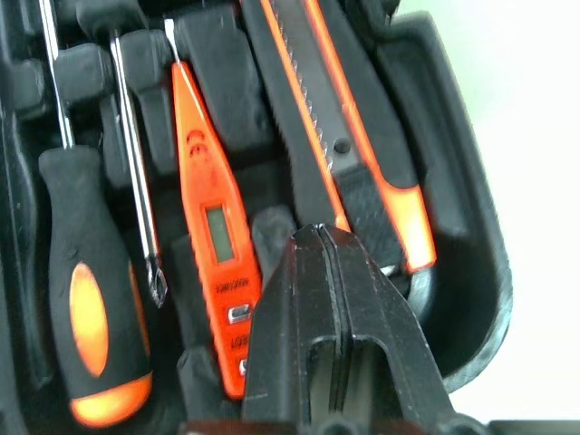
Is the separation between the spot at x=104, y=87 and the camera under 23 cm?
yes
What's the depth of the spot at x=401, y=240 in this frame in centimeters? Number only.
10.1
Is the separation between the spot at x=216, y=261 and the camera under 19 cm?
yes
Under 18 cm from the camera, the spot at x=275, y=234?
yes
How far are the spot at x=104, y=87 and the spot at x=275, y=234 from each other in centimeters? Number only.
7.5
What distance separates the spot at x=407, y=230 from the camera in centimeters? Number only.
10.1
